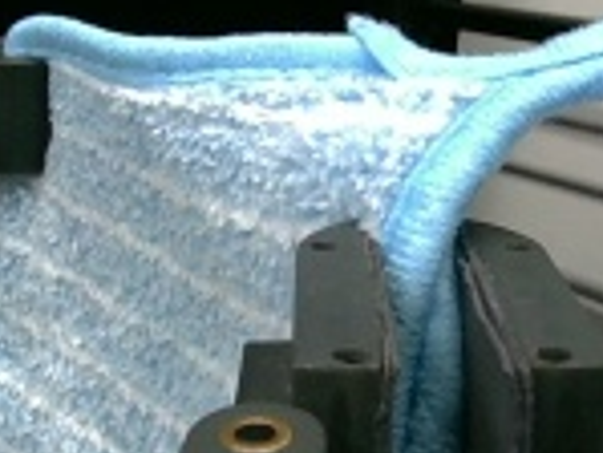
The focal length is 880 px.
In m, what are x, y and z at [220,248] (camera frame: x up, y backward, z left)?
(-0.004, -0.147, 0.013)

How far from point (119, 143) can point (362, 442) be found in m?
0.107

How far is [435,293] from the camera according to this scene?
9.9 centimetres

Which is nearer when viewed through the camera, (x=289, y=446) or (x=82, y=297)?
(x=289, y=446)

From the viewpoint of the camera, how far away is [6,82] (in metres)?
0.178

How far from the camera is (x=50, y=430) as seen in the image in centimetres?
18.0

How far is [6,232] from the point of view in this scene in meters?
0.193

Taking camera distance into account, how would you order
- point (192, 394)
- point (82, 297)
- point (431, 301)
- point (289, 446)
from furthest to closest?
point (82, 297) > point (192, 394) > point (431, 301) > point (289, 446)

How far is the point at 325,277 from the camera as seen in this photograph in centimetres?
9.4

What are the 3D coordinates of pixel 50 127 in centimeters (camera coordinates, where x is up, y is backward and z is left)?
(2.0, -18.4, 5.2)

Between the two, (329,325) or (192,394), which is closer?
(329,325)

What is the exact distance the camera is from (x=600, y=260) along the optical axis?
166.1 cm

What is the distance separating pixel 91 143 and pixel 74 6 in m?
1.229

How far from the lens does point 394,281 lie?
0.100m

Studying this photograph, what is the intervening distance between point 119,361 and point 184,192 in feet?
0.123

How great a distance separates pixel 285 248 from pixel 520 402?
0.206ft

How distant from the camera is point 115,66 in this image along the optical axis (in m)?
0.172

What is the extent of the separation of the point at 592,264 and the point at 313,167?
5.420ft

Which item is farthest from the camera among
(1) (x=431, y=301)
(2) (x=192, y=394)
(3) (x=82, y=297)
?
(3) (x=82, y=297)

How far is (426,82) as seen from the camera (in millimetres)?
135

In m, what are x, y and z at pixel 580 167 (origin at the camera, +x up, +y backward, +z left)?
(0.110, -1.635, -0.525)

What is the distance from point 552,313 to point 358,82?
0.068m
